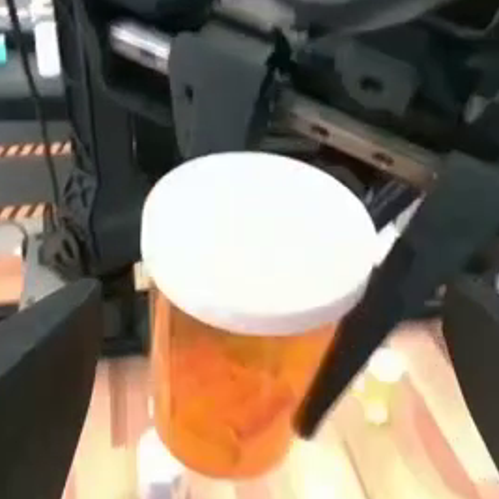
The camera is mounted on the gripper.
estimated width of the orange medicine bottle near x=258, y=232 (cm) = 3
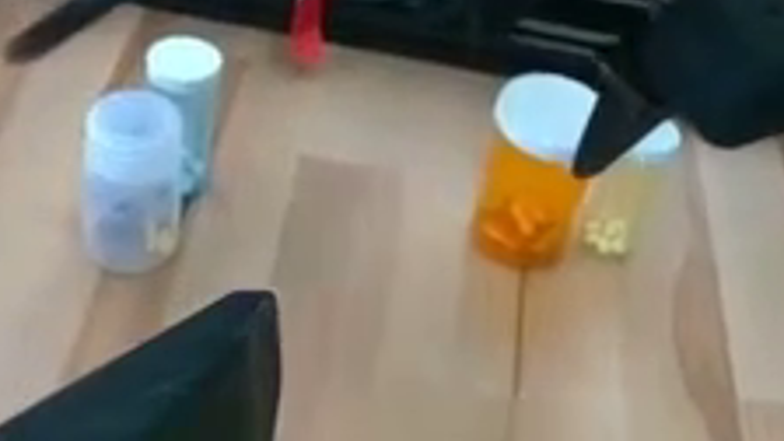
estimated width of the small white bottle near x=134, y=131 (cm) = 3
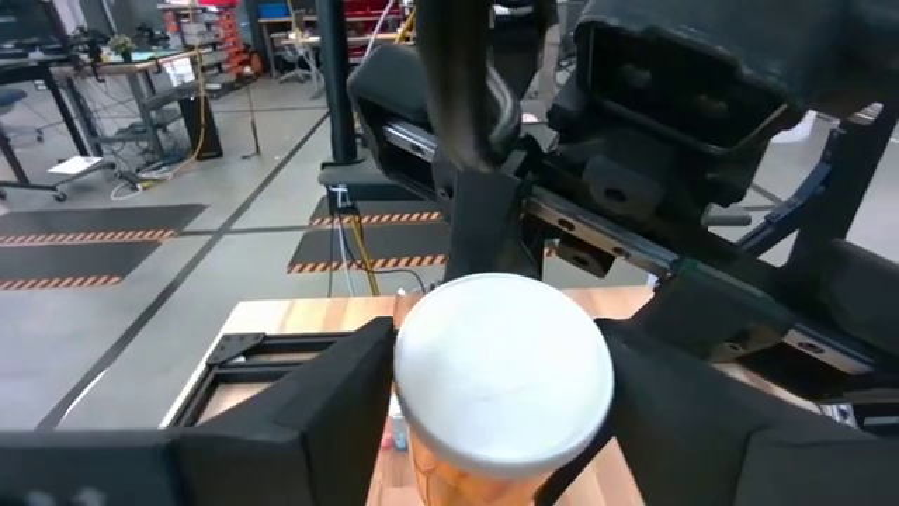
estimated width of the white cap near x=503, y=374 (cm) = 4
